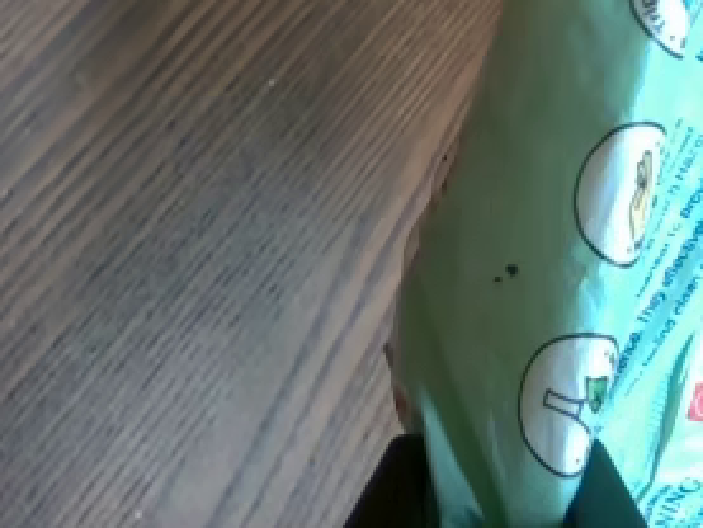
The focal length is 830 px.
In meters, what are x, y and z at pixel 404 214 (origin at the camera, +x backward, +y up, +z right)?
(-0.245, 0.015, 0.016)

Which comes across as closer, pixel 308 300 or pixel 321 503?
pixel 308 300

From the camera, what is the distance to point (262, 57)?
207mm

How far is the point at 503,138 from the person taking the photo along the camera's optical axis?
8.1 cm

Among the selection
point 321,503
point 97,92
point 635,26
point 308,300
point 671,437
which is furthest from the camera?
point 321,503

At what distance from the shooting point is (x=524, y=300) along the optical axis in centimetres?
7.8

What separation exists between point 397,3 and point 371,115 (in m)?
0.032

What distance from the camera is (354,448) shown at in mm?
255

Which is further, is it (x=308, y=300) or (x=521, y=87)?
(x=308, y=300)

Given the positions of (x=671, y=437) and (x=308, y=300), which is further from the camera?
(x=308, y=300)

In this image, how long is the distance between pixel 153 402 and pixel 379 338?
6.8 cm

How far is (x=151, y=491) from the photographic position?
219 millimetres

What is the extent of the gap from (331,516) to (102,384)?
86mm

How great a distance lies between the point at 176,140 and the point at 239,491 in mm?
97

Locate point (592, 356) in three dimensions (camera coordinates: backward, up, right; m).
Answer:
(-0.074, -0.009, 0.022)

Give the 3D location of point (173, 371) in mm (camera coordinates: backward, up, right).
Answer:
(-215, -26, -42)

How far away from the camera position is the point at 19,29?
0.578 ft

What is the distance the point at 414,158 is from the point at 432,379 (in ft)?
0.533

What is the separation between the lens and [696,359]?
0.345ft

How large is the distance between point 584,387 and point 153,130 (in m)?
0.146

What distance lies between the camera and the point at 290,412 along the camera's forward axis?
0.238m

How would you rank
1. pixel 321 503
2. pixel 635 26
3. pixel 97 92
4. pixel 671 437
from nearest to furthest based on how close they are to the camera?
pixel 635 26 → pixel 671 437 → pixel 97 92 → pixel 321 503

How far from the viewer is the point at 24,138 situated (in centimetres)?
18.2
